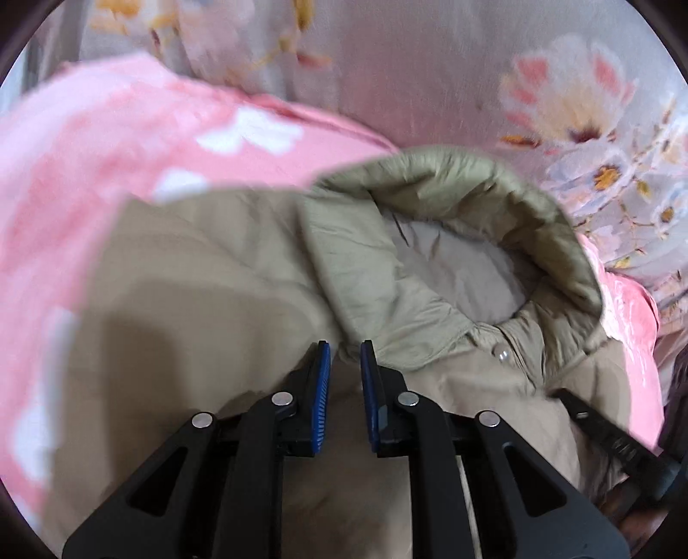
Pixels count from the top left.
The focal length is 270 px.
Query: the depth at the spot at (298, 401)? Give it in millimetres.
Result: 76 mm
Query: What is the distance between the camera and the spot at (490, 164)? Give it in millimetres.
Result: 157 mm
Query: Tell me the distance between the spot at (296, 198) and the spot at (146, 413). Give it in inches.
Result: 5.8 in
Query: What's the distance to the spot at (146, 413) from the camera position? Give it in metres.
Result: 0.073 m
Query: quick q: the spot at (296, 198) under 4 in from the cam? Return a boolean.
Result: False
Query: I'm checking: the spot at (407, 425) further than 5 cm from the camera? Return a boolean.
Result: True
